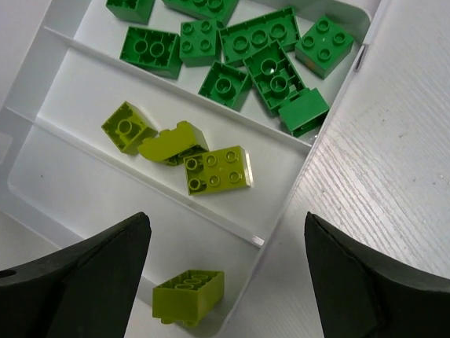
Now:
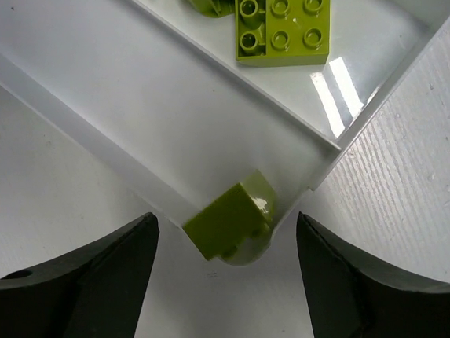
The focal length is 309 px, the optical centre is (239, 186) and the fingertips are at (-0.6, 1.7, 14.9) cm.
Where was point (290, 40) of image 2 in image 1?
[220, 180]
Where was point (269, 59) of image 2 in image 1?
[209, 191]
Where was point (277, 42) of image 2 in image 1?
[212, 182]
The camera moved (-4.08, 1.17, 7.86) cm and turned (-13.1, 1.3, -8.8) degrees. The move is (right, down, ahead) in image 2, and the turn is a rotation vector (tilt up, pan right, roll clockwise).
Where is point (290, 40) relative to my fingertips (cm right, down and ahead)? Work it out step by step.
Match in image 1: (220, 180)
Lens distortion: small
Without the rotation = (220, 180) rotated by (13.1, -1.3, 8.8) degrees = (219, 104)
Disparity in x = 219 - 290 = -71 px
Pixels from centre = 219 - 239 = -20 px
Depth = (focal length · move right - pixels from centre · move ahead) / disparity = (309 · (-4.08) - (-20) · 7.86) / (-71) = (-1260.72 - (-157.2)) / (-71) = -1103.52 / (-71) = 15.5 cm
Right of the camera = (x - centre x) · depth / focal length = (290 - 239) · 15.5 / 309 = 2.6 cm
Down from the camera = (y - centre y) · depth / focal length = (40 - 186) · 15.5 / 309 = -7.3 cm
Offset = (right, down, depth) - fingertips = (2.6, -7.3, 15.5) - (-0.6, 1.7, 14.9) = (3.2, -9.0, 0.6) cm
Would the fingertips close on that exact spot? no
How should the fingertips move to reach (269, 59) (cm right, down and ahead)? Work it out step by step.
Match in image 1: (209, 191)
Lens distortion: small
Without the rotation = (209, 191) rotated by (13.1, -1.3, 8.8) degrees = (206, 114)
Disparity in x = 206 - 269 = -63 px
Pixels from centre = 206 - 239 = -33 px
Depth = (focal length · move right - pixels from centre · move ahead) / disparity = (309 · (-4.08) - (-33) · 7.86) / (-63) = (-1260.72 - (-259.38)) / (-63) = -1001.34 / (-63) = 15.9 cm
Right of the camera = (x - centre x) · depth / focal length = (269 - 239) · 15.9 / 309 = 1.5 cm
Down from the camera = (y - centre y) · depth / focal length = (59 - 186) · 15.9 / 309 = -6.5 cm
Offset = (right, down, depth) - fingertips = (1.5, -6.5, 15.9) - (-0.6, 1.7, 14.9) = (2.1, -8.2, 1.0) cm
Would the fingertips close on that exact spot? no
